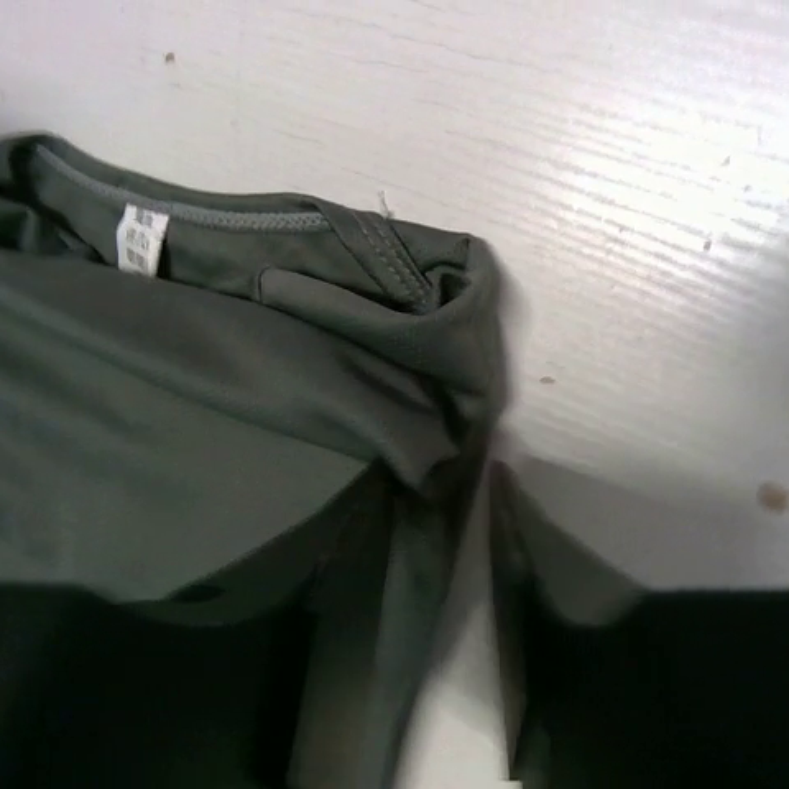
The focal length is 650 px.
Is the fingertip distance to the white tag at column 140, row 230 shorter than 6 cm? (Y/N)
N
